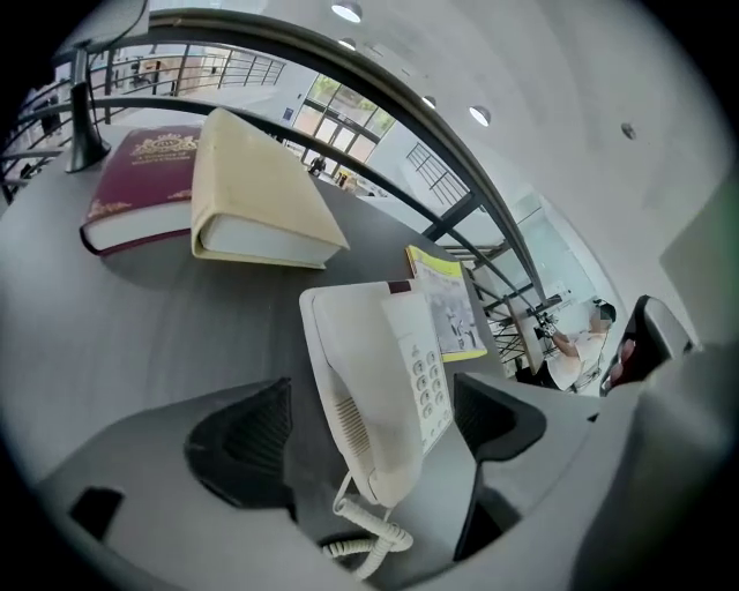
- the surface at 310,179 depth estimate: 22.9 centimetres
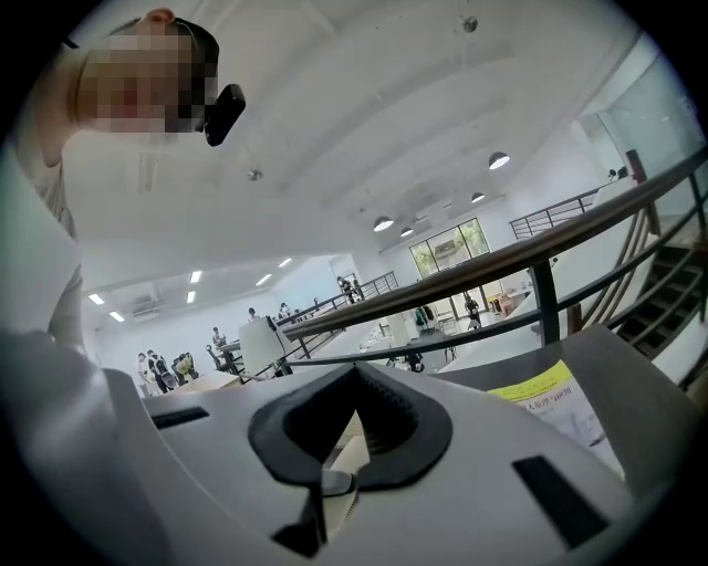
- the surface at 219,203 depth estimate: 227.7 centimetres
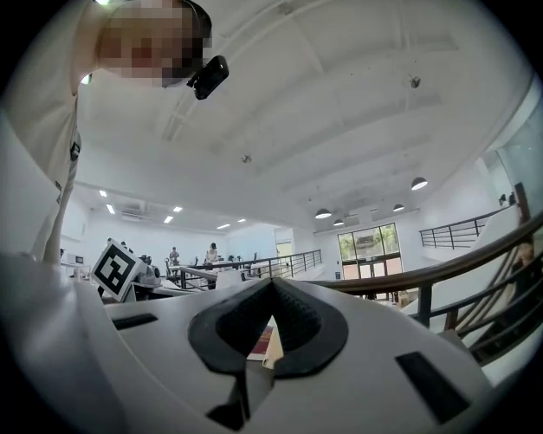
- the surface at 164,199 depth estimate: 219.1 centimetres
